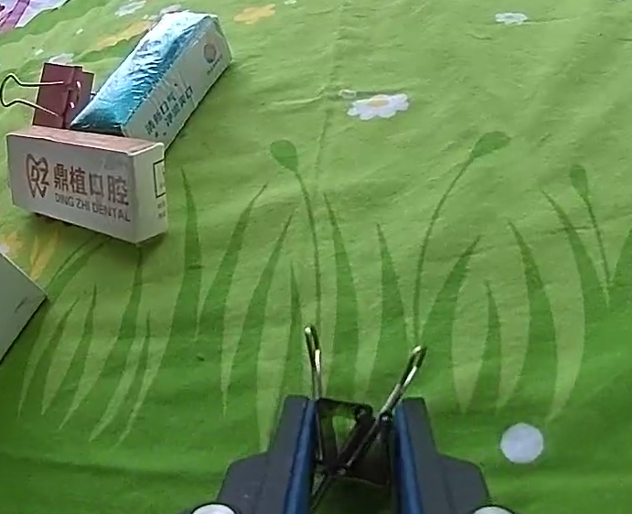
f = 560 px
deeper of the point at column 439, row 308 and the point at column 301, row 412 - The point at column 439, row 308
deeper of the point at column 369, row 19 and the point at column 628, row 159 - The point at column 369, row 19
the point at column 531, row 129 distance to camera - 6.7 inches
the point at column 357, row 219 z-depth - 6.6 inches
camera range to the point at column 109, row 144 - 6.8 inches
